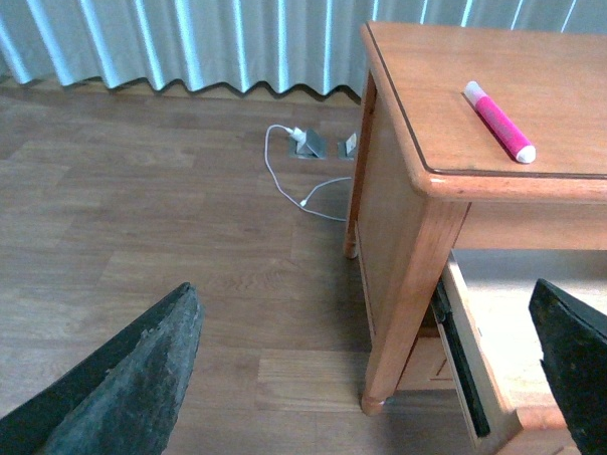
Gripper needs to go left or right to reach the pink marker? right
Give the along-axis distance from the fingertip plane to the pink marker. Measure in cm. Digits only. 24.9
